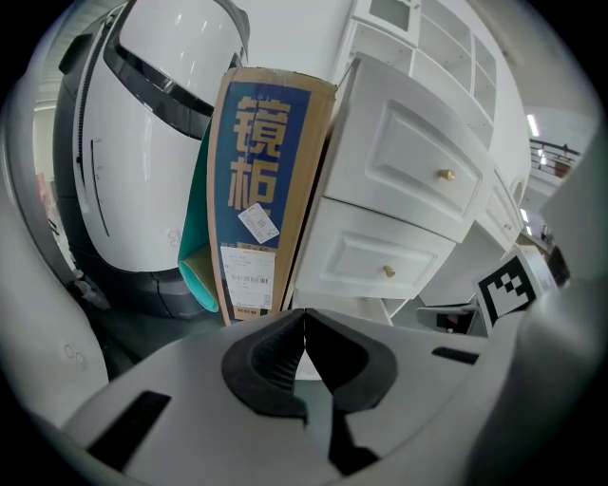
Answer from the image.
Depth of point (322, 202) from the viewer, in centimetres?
22.0 centimetres.
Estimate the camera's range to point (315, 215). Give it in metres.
0.233 metres.
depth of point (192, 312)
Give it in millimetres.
371 millimetres.
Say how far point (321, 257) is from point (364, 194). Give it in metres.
0.140 metres.
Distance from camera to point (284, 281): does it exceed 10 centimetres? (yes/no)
Yes.
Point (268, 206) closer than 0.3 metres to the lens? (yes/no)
Yes.
